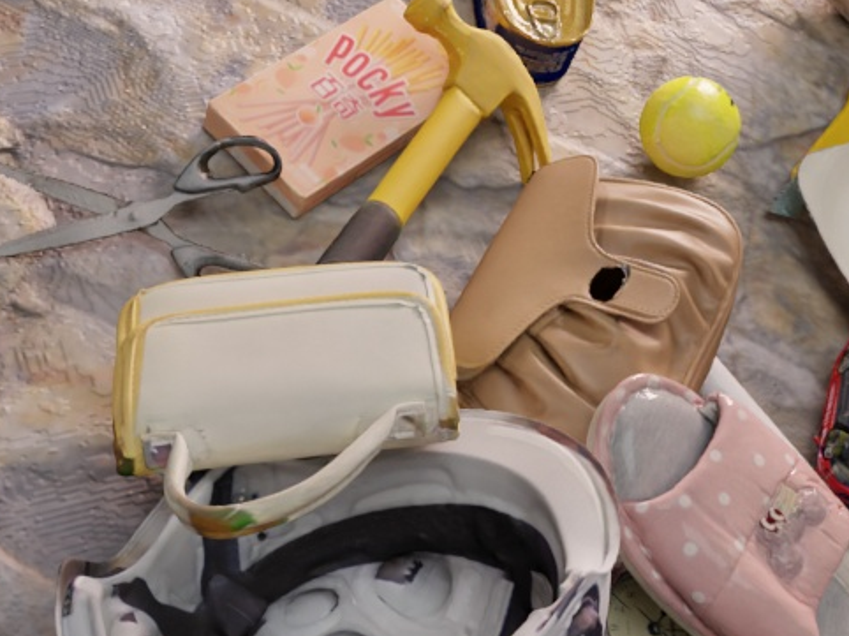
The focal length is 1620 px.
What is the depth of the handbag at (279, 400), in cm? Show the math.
Edge pixels: (112, 403), (459, 403)
Actual size ~ 16.5 cm
Size in the image = 459 - 112 = 347 px
Distance from the camera = focal length * actual size / size in the image = 1620 * 16.5 / 347 = 77.0 cm
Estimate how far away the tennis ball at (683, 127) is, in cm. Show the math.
Edge pixels: (690, 75), (690, 180)
Actual size ~ 6.8 cm
Size in the image = 180 - 75 = 105 px
Distance from the camera = focal length * actual size / size in the image = 1620 * 6.8 / 105 = 104.9 cm
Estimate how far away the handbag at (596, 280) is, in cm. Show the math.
Edge pixels: (655, 182), (568, 437)
Actual size ~ 15.2 cm
Size in the image = sqrt((655 - 568)**2 + (437 - 182)**2) = 269 px
Distance from the camera = focal length * actual size / size in the image = 1620 * 15.2 / 269 = 91.5 cm
